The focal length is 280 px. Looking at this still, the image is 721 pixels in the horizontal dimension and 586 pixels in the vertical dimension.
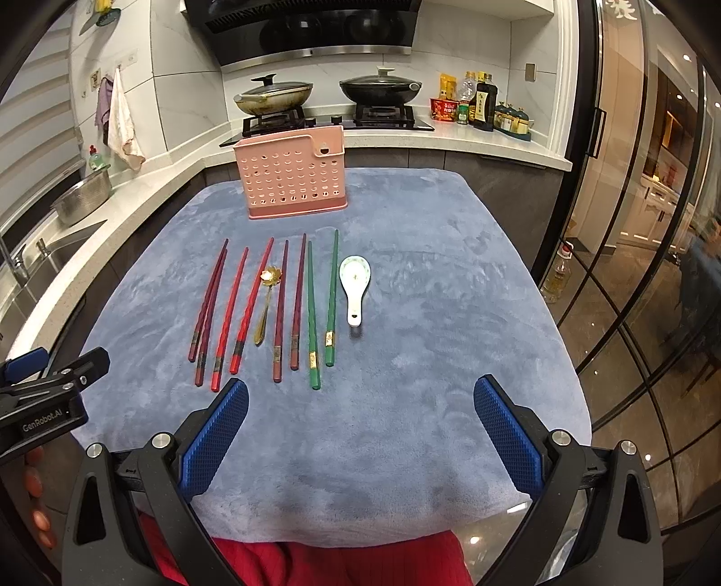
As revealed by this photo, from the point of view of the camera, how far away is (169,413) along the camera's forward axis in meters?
0.223

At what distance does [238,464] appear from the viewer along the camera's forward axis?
0.194 metres

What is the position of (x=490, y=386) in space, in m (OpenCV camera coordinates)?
(0.051, 0.033, 0.099)

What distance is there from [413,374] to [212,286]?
290 mm

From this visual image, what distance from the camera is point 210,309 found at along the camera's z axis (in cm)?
32.1

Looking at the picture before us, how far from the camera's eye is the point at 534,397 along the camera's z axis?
0.751ft

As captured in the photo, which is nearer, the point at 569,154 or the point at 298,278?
the point at 298,278

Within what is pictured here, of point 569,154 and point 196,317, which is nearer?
point 196,317

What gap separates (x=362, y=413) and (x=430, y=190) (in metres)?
0.480

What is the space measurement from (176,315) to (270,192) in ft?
0.858

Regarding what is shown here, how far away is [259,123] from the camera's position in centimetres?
91.2

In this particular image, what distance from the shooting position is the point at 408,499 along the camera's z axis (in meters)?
0.175

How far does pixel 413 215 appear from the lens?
1.527ft

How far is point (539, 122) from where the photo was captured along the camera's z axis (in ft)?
2.759

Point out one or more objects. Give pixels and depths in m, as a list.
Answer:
- gold spoon (266,298): 0.335 m
- blue-grey mat (428,293): 0.332 m
- white ceramic spoon (355,284): 0.333 m
- pink perforated utensil holder (293,177): 0.427 m

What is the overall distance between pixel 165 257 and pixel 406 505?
522mm

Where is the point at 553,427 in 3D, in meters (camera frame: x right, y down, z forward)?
(0.185, 0.120, 0.205)

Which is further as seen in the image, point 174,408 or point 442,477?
point 174,408
